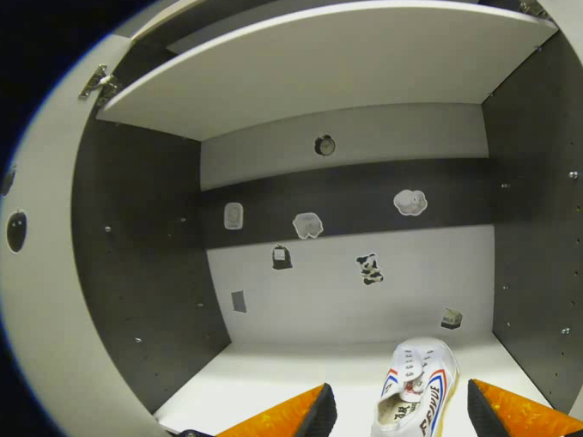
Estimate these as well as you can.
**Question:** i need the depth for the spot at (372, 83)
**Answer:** 0.32 meters

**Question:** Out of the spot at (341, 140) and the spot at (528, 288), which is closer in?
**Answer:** the spot at (528, 288)

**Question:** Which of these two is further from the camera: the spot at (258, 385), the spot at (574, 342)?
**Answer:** the spot at (258, 385)

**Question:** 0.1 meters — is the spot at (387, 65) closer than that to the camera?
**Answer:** nope

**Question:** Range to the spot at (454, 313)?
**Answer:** 0.36 meters

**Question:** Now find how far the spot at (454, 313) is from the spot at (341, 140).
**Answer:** 0.37 meters

